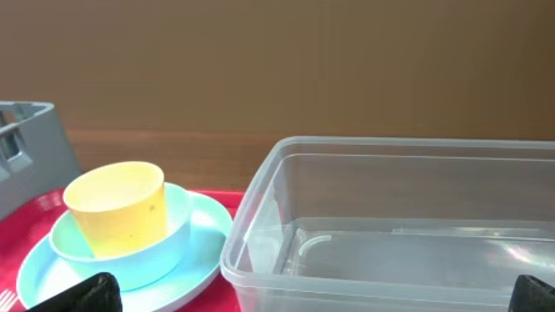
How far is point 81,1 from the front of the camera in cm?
61.3

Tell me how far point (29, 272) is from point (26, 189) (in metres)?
0.148

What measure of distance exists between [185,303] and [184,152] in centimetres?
30.0

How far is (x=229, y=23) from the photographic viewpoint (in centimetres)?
57.8

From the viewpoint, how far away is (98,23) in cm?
62.3

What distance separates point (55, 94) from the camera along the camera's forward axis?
700 millimetres

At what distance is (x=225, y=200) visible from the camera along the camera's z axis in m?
0.458

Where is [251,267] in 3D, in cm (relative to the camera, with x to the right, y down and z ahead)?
(-1.6, 7.3, 27.0)

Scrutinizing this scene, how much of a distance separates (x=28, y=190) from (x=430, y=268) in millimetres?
447

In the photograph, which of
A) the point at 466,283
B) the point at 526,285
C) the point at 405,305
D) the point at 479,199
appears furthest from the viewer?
the point at 479,199

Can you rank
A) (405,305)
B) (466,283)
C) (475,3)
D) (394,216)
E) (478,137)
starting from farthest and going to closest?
(478,137) > (475,3) > (394,216) > (466,283) > (405,305)

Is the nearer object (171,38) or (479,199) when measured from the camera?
(479,199)

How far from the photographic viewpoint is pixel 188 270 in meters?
0.370

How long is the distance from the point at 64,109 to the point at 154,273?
47.8cm

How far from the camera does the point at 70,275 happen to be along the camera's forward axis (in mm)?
384

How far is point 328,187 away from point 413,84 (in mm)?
256

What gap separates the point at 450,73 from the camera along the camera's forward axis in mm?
538

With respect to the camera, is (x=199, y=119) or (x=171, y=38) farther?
(x=199, y=119)

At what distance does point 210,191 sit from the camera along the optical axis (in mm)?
470

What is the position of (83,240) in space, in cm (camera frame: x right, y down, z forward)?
(-16.9, 7.4, 37.4)

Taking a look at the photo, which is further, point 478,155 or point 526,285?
point 478,155

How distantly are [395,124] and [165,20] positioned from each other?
0.369m

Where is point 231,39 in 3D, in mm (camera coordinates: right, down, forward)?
(-64, -169, 588)
